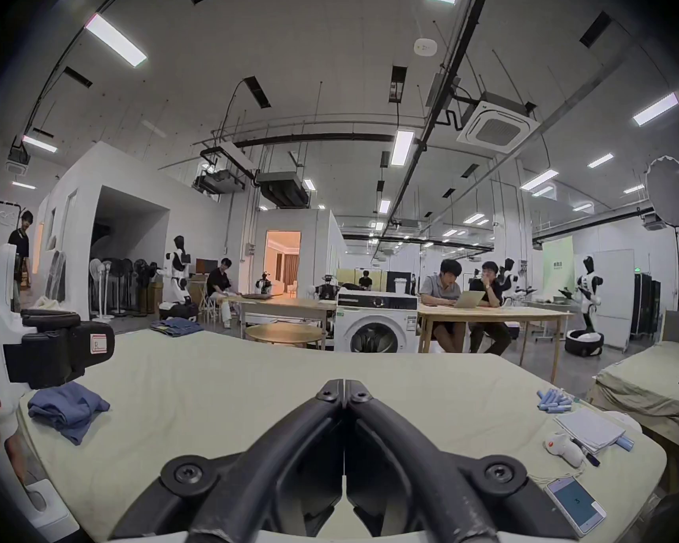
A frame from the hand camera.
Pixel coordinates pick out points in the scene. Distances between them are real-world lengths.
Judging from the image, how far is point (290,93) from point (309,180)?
Roughly 4.56 m
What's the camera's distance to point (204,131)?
Roughly 5.38 m
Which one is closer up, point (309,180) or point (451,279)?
Point (451,279)
